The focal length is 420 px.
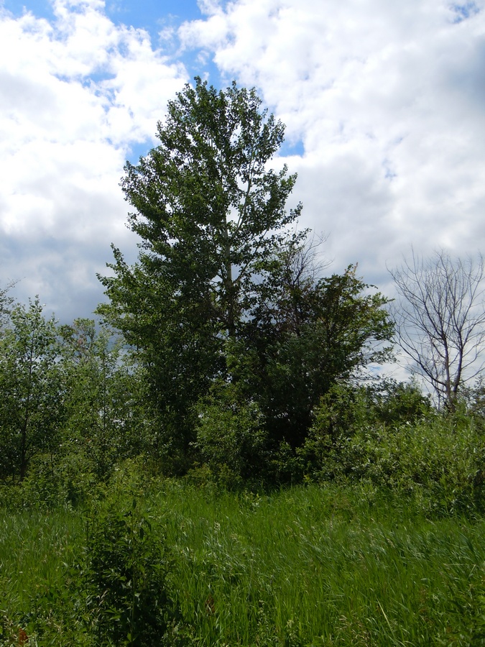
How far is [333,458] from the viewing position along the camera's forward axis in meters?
8.72

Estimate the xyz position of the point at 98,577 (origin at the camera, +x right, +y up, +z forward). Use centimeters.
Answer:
(-115, -204, 334)

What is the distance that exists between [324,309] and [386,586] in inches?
387

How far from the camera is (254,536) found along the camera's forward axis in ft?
17.6

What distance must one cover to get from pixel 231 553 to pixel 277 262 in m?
10.9

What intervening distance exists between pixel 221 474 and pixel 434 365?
333 inches

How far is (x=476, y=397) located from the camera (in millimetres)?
12039

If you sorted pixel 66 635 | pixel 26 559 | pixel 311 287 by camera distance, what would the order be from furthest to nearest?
pixel 311 287 → pixel 26 559 → pixel 66 635

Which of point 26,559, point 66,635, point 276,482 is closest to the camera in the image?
point 66,635

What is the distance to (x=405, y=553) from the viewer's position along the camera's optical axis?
4.03m

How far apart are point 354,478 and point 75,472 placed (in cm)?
608

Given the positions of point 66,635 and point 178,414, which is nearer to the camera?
point 66,635

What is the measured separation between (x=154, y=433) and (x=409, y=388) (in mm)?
7579

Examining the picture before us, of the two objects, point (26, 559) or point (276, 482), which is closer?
point (26, 559)

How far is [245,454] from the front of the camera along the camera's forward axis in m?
10.0

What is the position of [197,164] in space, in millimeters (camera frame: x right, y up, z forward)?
(-1687, 5904, 15477)

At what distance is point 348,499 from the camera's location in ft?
21.5

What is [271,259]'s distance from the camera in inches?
595

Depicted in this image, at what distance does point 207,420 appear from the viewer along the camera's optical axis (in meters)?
10.1

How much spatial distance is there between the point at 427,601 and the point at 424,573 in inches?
16.7

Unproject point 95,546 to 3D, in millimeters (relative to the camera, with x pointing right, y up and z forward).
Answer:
(-1223, -1853, 3449)

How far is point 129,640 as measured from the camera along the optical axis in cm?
290

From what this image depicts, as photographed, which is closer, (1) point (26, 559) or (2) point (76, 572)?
(2) point (76, 572)
